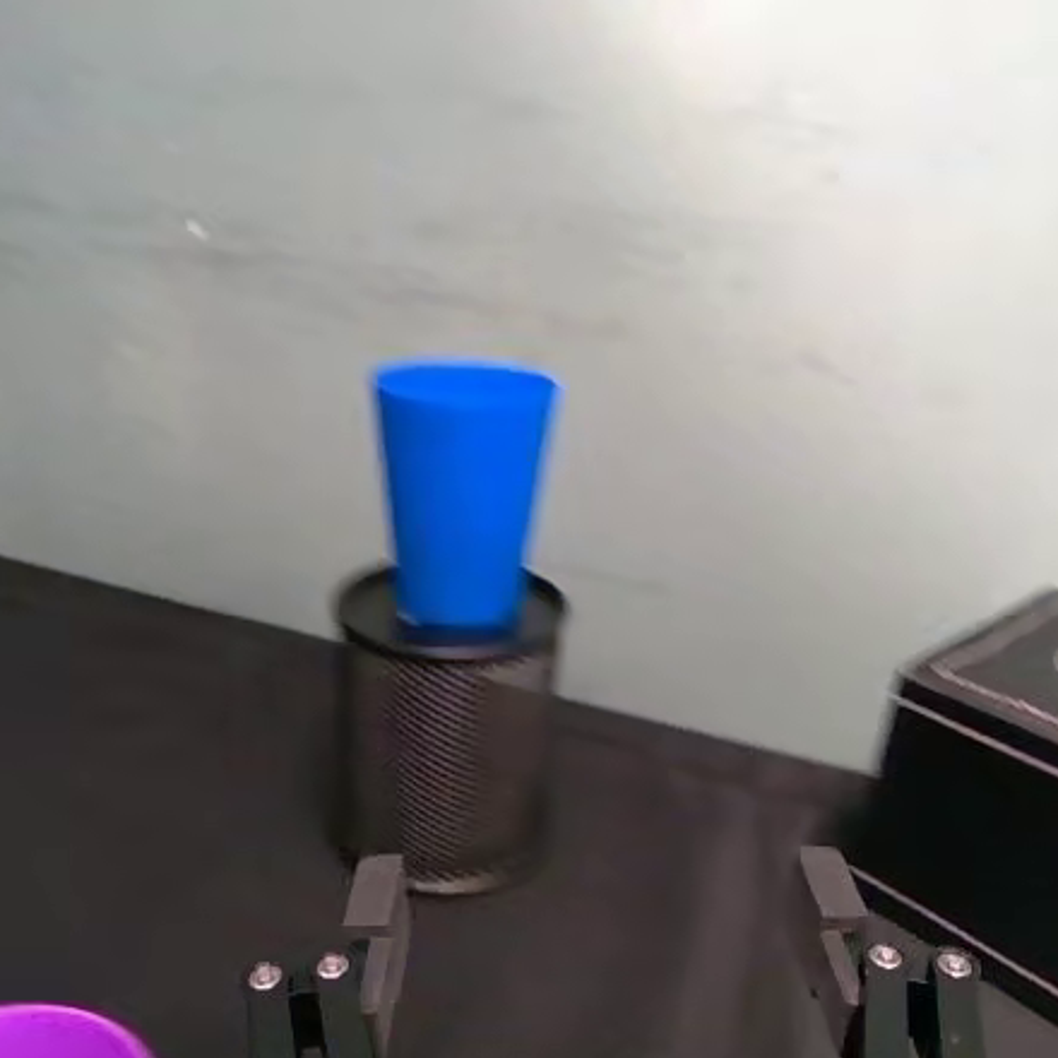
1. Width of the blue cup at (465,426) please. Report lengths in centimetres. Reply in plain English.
The physical width of the blue cup at (465,426) comes out to 4.7cm.
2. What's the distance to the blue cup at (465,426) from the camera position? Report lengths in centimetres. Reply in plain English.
From where the picture was taken, the blue cup at (465,426) is about 28.2cm away.
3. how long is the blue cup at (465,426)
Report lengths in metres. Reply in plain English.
Measured end to end, the blue cup at (465,426) is approximately 0.095m.
